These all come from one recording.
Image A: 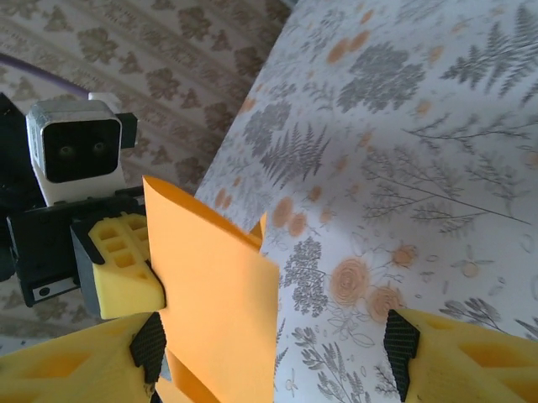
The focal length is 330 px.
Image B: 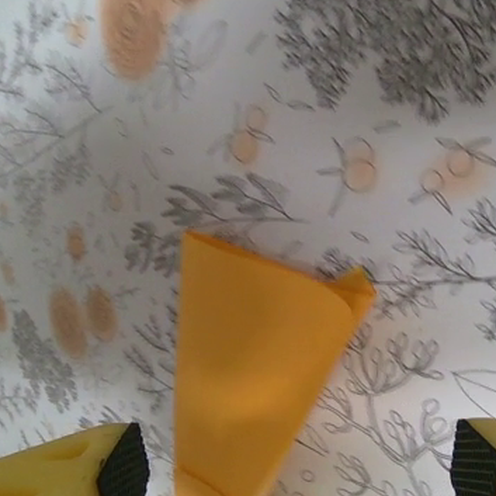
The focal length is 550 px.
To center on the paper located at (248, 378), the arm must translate left.
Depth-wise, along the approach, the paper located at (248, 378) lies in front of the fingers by 9.0cm.
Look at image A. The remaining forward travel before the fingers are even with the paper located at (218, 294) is 3.3cm.
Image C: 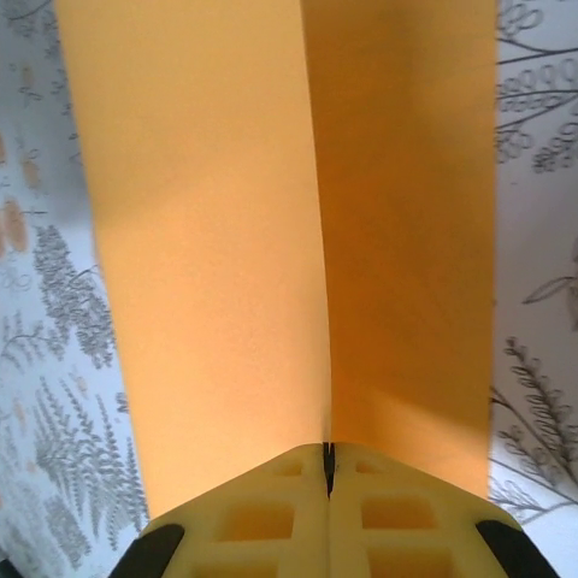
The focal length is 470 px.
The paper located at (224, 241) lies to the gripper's left.
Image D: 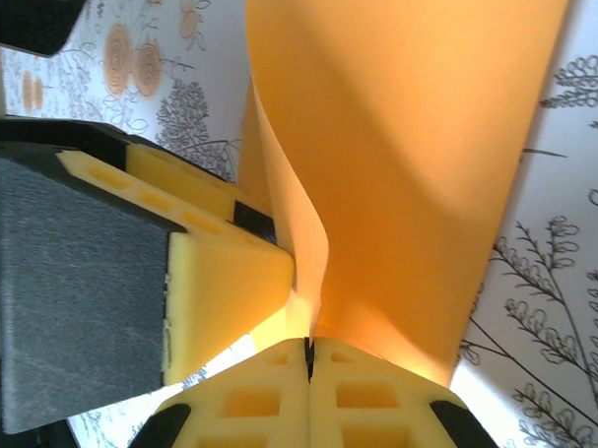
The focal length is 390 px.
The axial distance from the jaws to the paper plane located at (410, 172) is 2.7cm.
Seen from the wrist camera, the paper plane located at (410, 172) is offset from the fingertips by 2.7cm to the right.
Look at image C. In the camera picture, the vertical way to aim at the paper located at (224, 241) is up.
